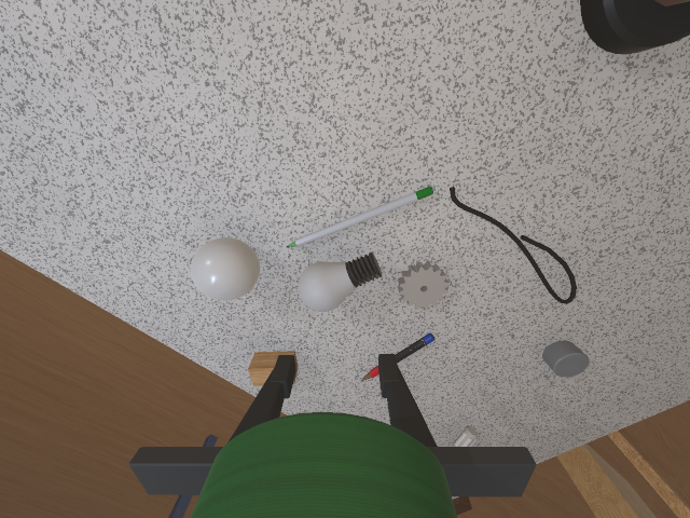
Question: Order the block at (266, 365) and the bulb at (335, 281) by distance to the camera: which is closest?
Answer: The bulb.

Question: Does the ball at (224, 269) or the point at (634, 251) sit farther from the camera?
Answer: The point at (634, 251).

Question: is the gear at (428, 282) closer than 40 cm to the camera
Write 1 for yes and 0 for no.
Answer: 1

